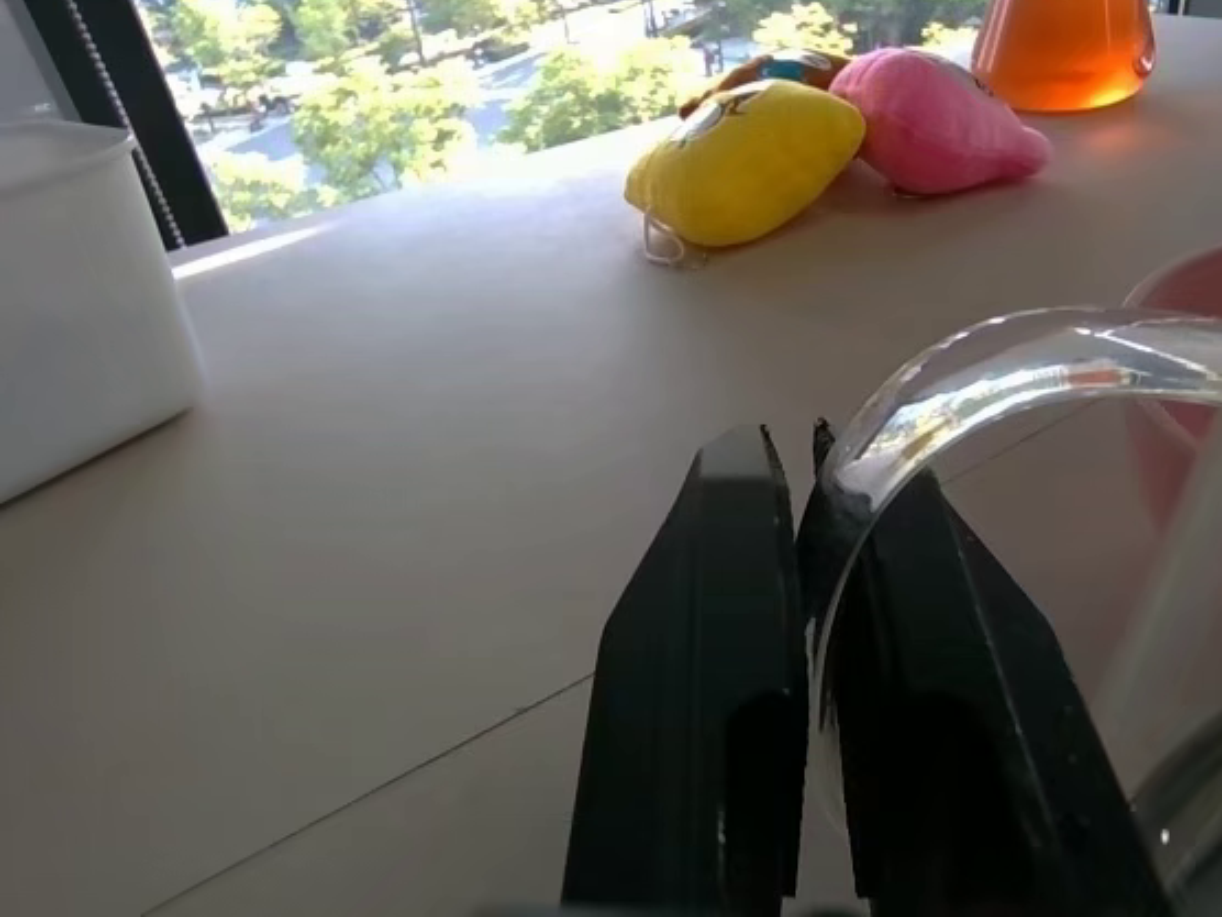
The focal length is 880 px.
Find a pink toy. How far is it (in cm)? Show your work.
Pixel: (939, 135)
Opposite edges: (851, 62), (992, 181)
Size in pixels = √((992 − 851)² + (181 − 62)²) = 185 px
Physical size ≈ 9.0 cm
Depth = focal length × physical size ÷ size in pixels = 880 × 9.0 ÷ 185 = 42.8 cm
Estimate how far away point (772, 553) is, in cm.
7.0
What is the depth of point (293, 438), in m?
0.319
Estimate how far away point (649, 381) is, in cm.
31.9
